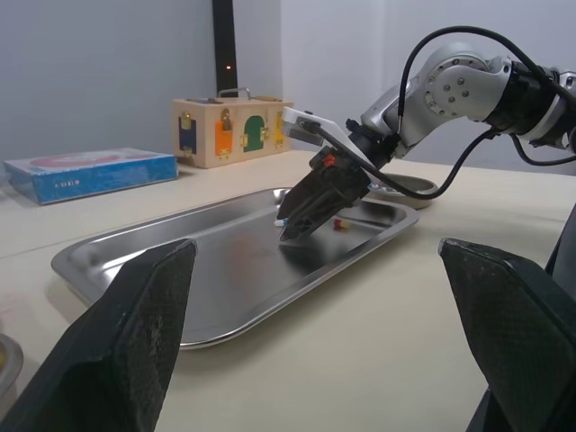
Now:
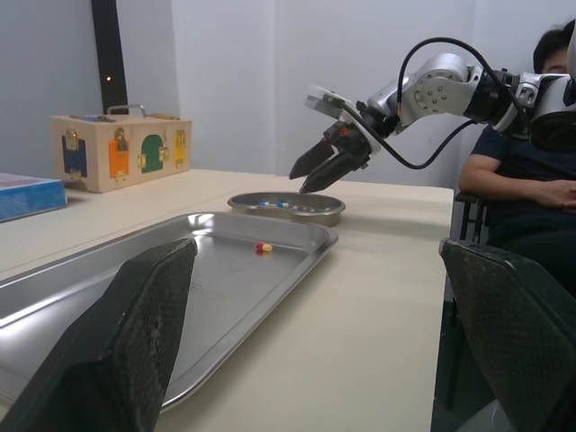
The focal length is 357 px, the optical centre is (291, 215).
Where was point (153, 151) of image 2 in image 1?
[255, 131]
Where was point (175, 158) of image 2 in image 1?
[275, 139]
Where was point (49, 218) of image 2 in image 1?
[162, 187]
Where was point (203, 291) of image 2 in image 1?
[275, 257]
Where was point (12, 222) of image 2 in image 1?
[135, 189]
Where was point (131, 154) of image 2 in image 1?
[235, 133]
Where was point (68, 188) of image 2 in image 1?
[181, 163]
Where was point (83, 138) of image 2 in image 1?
[194, 118]
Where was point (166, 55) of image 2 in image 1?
[273, 40]
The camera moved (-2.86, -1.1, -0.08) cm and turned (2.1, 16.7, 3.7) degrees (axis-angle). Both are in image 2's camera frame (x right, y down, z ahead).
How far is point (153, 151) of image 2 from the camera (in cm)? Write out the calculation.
Match in image 1: (255, 131)
Lens distortion: small
Without the rotation = (255, 131) rotated by (-2.1, -16.7, -3.7) degrees = (139, 145)
Shift in x = 139 - 153 = -14 px
Pixels from centre = 139 - 291 = -152 px
Depth = (focal length × move right - pixels from centre × move ahead) / shift = (357 × (-2.86) - (-152) × (-0.08)) / (-14) = (-1021.02 - 12.16) / (-14) = -1033.18 / (-14) = 73.8 cm
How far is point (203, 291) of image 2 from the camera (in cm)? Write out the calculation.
Match in image 1: (275, 257)
Lens distortion: small
Without the rotation = (275, 257) rotated by (-2.1, -16.7, -3.7) degrees = (169, 278)
Shift in x = 169 - 203 = -34 px
Pixels from centre = 169 - 291 = -122 px
Depth = (focal length × move right - pixels from centre × move ahead) / shift = (357 × (-2.86) - (-122) × (-0.08)) / (-34) = (-1021.02 - 9.76) / (-34) = -1030.78 / (-34) = 30.3 cm
